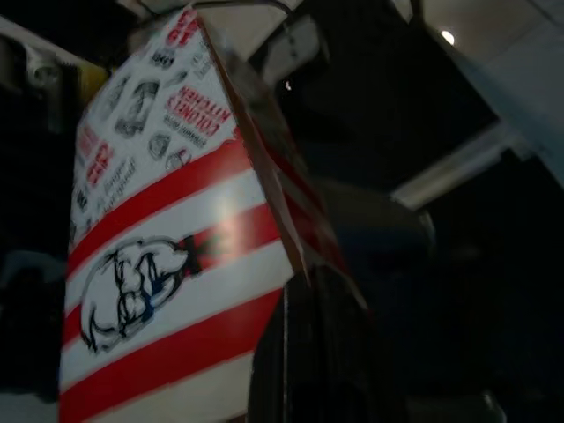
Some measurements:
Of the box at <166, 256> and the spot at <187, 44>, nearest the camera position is the box at <166, 256>.
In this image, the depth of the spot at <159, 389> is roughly 112 mm.
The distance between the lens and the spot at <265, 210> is 121 mm.
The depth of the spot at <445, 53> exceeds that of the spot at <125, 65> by 699 mm.
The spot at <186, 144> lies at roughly 143 mm from the camera.
